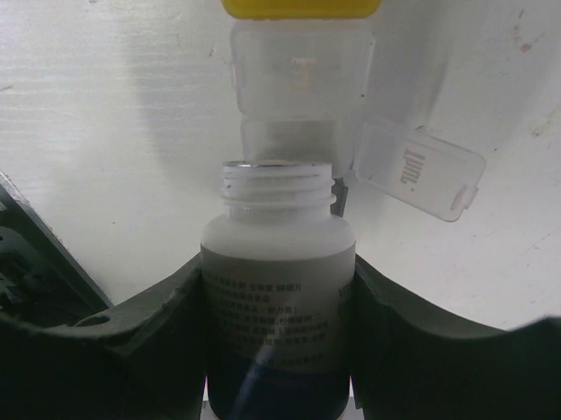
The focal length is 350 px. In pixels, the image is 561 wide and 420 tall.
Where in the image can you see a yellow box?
(299, 4)

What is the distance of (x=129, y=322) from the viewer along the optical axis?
0.228 ft

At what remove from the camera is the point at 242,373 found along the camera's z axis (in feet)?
0.333

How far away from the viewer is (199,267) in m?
0.114

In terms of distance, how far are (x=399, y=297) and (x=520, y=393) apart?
0.053 metres

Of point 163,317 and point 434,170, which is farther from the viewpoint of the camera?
point 434,170

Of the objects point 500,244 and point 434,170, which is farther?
point 500,244

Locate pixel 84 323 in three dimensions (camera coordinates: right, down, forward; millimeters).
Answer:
(-41, 24, 72)

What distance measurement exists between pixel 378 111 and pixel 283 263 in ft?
0.254

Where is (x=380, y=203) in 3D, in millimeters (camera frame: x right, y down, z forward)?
(50, -3, 174)

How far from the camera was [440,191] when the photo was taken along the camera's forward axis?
4.31 inches

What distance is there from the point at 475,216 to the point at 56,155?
20.4 cm

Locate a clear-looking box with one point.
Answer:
[299,69]

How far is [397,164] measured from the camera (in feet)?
0.378

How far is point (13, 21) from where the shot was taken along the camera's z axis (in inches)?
4.35

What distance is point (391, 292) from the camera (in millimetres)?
92

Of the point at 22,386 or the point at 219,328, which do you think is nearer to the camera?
the point at 22,386

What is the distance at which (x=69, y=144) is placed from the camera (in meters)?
0.146

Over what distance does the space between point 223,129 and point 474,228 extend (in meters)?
0.145

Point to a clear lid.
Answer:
(415, 168)

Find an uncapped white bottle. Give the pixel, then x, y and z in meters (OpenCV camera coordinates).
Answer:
(277, 289), at (-0.001, 0.022, 0.095)
